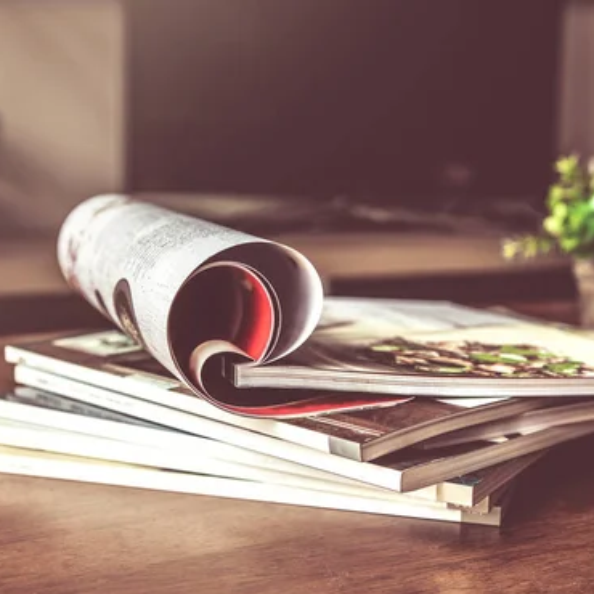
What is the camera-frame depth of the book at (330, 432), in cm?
55.0
